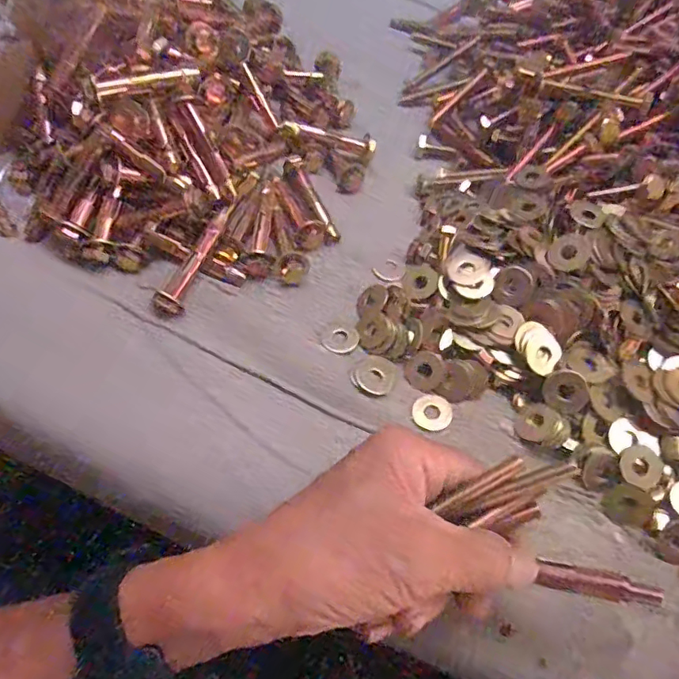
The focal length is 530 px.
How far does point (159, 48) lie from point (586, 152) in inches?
10.59

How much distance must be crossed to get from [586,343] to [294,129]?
0.223 metres

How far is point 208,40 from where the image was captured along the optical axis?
0.345 m

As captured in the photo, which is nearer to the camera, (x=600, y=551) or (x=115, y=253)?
(x=600, y=551)

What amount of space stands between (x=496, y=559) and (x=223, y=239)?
0.219m

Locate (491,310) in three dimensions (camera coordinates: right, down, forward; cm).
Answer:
(8.0, -1.5, 27.7)

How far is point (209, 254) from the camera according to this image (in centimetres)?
30.3

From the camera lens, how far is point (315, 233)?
1.057 feet

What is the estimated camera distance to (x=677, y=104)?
32.0 centimetres

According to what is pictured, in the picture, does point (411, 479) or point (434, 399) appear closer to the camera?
point (411, 479)

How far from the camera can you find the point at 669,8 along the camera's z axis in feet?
1.166

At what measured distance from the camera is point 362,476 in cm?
20.0

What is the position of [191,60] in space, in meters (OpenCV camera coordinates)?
(-0.096, -0.181, 0.342)

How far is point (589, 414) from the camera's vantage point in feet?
0.861

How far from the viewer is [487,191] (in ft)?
1.076

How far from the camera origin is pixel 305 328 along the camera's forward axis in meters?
0.299

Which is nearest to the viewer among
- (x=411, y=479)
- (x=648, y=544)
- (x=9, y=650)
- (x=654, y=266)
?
(x=411, y=479)

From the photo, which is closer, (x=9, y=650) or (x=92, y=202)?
(x=9, y=650)

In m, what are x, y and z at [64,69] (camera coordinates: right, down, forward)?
(-0.162, -0.160, 0.312)

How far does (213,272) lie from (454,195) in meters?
0.158

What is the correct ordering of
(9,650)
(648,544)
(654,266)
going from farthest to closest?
(654,266) → (648,544) → (9,650)

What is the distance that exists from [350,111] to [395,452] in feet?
0.887

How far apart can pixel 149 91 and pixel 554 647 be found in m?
0.346
